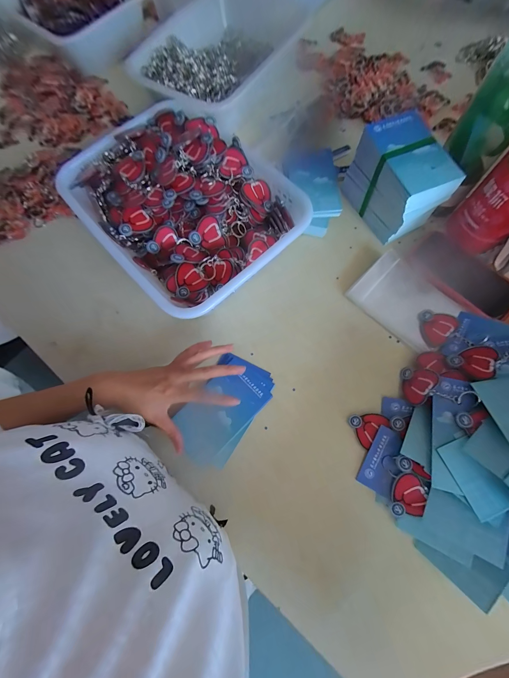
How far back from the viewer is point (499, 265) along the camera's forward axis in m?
0.389

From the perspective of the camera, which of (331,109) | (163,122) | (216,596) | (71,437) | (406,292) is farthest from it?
(331,109)

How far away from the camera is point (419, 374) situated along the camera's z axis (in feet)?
1.126

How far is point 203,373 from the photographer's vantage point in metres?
0.338

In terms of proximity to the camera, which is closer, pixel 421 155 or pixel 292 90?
pixel 421 155

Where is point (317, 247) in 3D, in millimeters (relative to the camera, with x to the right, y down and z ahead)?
(109, -155, 436)

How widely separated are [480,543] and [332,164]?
580 millimetres

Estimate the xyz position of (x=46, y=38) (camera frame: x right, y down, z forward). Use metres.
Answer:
(-0.490, -0.709, 0.645)

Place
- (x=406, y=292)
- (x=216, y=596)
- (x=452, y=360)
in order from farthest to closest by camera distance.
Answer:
(x=406, y=292) > (x=452, y=360) > (x=216, y=596)

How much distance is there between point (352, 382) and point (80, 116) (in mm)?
796

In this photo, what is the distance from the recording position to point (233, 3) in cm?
56.8

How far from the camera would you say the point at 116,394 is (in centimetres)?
32.8

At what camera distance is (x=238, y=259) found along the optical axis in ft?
1.225

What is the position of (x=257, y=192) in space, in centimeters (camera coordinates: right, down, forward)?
(0.7, -23.1, 41.2)

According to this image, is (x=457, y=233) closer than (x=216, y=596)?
No

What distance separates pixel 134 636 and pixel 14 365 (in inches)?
35.66

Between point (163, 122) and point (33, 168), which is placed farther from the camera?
point (33, 168)

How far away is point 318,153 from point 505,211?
0.305 metres

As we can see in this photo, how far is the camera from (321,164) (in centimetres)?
45.5

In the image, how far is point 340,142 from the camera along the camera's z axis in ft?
1.700

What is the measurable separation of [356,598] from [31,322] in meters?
0.666

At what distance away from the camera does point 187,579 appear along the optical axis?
0.621ft

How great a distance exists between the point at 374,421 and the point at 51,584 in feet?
1.125
